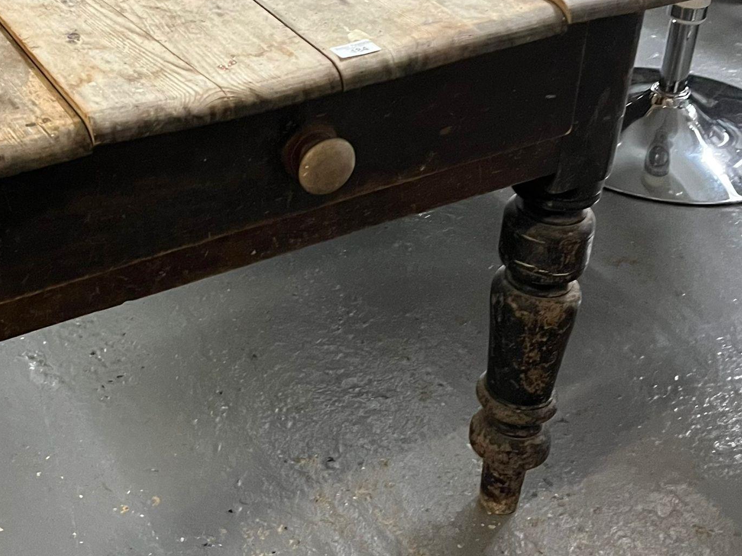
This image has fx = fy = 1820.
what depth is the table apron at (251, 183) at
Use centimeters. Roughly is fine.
192
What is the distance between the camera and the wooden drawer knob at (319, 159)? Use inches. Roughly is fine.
74
